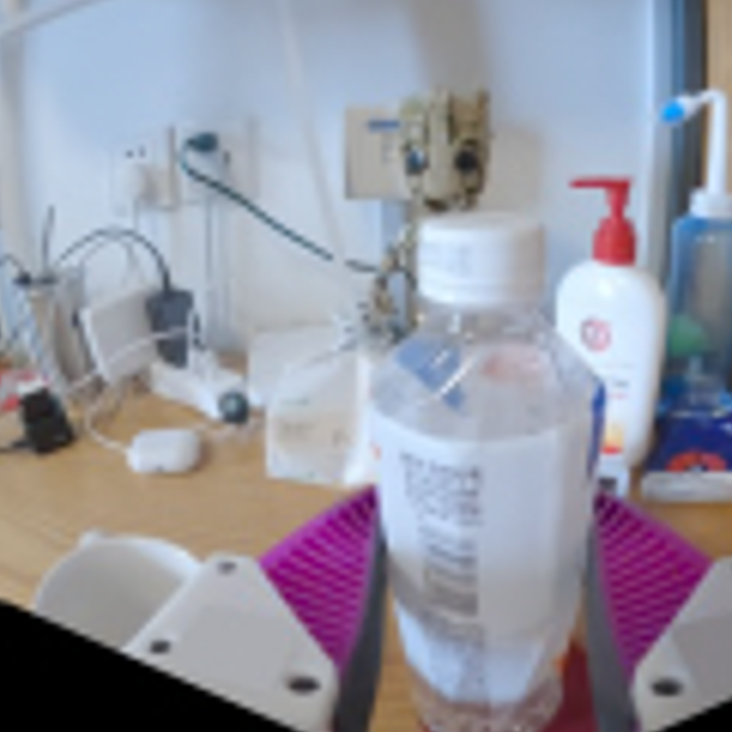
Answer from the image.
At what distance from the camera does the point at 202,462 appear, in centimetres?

I'd say 38.4 centimetres.

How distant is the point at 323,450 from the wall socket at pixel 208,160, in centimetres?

It's about 31.3 centimetres.

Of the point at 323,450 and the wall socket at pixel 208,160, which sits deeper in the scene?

Looks like the wall socket at pixel 208,160.

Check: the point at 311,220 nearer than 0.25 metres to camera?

Nope

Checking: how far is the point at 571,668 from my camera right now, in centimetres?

20.5 centimetres.

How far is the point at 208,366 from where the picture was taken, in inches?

Estimated at 17.6 inches.

